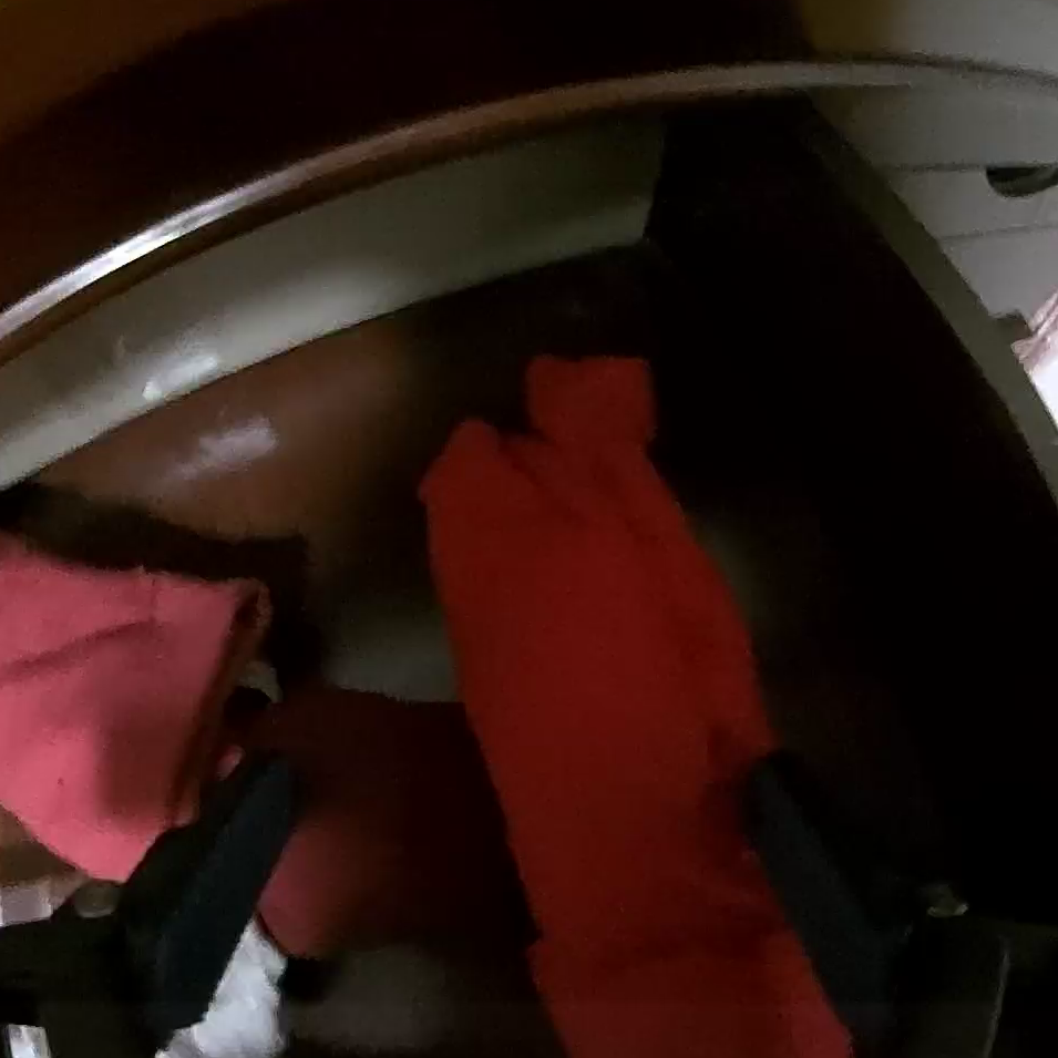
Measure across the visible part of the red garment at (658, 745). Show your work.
Physical size ≈ 5.2 cm
Edges: (497, 787), (765, 718)
Apparent size = √((765 - 497)² + (787 - 718)²) = 277 px
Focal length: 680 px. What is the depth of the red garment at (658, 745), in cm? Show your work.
Depth = focal length · physical size / apparent size = 680 · 5.2 / 277 = 12.8 cm
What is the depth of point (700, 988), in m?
0.10
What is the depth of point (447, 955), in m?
0.14
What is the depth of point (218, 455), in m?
0.17
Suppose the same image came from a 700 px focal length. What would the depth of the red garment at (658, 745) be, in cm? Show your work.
Depth = focal length · physical size / apparent size = 700 · 5.2 / 277 = 13.1 cm
